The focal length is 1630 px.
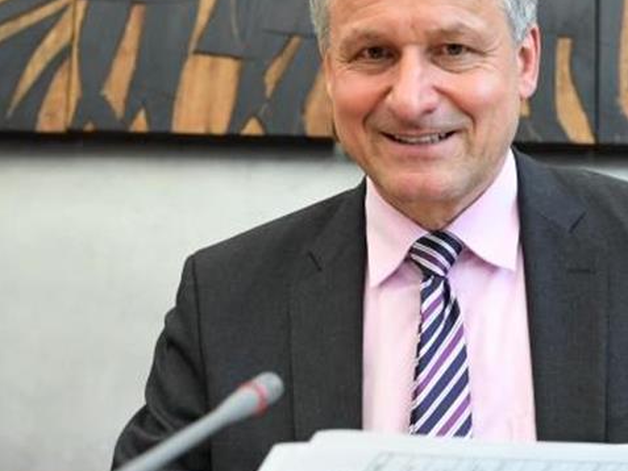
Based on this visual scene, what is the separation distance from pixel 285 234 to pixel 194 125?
0.76m

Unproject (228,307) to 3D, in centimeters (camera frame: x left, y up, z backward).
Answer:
(10, -8, -187)

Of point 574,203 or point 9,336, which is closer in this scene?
point 574,203

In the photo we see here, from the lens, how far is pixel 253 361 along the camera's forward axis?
5.94 ft

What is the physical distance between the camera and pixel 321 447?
2.93ft

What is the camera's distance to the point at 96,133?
268 centimetres

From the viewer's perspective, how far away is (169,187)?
8.93ft

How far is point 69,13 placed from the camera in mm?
2693

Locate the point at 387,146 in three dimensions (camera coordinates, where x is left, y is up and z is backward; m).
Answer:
(-0.08, 0.10, -1.81)

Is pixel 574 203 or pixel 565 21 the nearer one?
pixel 574 203

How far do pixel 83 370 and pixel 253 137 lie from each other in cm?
48

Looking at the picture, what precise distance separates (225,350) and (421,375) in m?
0.23

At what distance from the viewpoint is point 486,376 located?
5.82 feet

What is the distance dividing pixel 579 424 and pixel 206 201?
1146 mm

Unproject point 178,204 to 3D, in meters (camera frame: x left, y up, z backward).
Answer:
(0.22, 0.05, -2.72)

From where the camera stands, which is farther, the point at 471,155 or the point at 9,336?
the point at 9,336

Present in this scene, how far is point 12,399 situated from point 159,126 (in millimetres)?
515

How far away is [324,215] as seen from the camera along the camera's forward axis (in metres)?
1.95

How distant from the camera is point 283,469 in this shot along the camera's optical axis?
894 mm

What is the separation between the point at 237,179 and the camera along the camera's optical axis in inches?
107

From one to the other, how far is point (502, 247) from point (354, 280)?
0.56ft
